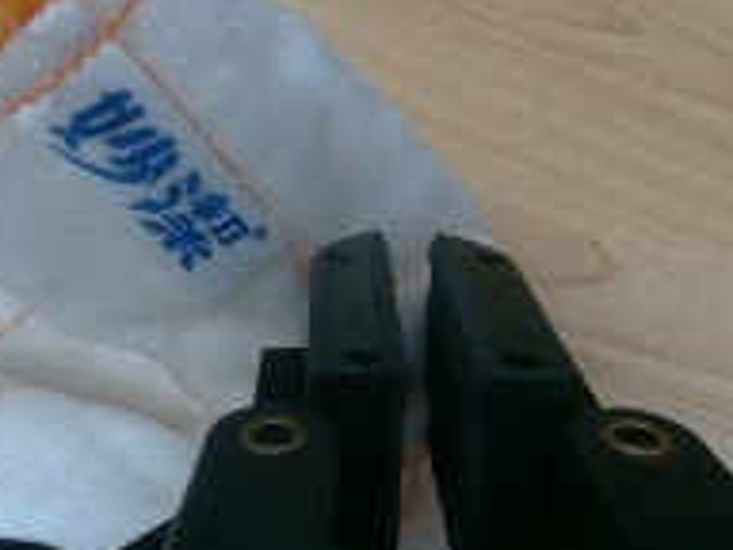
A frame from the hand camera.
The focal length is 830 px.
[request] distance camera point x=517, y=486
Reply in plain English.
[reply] 7.8 centimeters from the camera.
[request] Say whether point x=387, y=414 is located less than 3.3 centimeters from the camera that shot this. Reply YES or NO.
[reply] NO
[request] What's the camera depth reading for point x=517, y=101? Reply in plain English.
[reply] Estimated at 18.6 centimeters.
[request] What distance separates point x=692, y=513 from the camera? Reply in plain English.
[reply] About 6.3 centimeters from the camera.
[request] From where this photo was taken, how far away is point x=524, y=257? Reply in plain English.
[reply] Maybe 16.7 centimeters.
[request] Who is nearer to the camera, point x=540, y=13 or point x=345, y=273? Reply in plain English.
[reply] Going with point x=345, y=273.
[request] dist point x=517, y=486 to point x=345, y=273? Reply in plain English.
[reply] Close to 3.1 centimeters.
